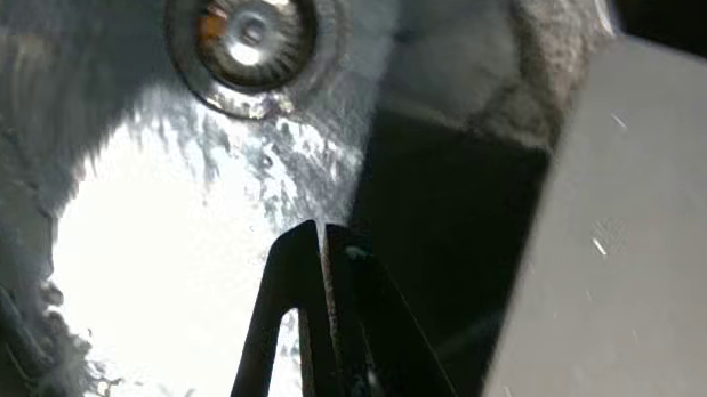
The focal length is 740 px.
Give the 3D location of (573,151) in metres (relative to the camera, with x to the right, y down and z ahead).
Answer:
(0.093, -0.019, 0.336)

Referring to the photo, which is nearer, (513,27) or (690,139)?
(690,139)

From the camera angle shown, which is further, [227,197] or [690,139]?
[227,197]

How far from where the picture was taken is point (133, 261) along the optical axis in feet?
1.581

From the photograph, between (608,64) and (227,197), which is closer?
(608,64)

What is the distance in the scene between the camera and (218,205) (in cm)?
49.7

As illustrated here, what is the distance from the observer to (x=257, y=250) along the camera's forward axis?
1.668ft

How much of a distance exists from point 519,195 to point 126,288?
289mm

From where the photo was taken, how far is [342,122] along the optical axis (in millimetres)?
518

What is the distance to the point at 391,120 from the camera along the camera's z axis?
1.732ft

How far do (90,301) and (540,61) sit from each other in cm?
35.6

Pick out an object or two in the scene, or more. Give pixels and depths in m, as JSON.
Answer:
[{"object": "drain", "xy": [252, 25], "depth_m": 0.496}, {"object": "sink floor", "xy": [169, 288], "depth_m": 0.491}]

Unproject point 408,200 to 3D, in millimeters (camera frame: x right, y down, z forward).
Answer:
(37, 3, 537)

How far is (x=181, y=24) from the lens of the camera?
0.482m

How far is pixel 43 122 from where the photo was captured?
0.458 metres

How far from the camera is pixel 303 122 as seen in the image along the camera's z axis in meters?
0.510

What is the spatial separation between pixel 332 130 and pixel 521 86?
141mm

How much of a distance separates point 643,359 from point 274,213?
249mm
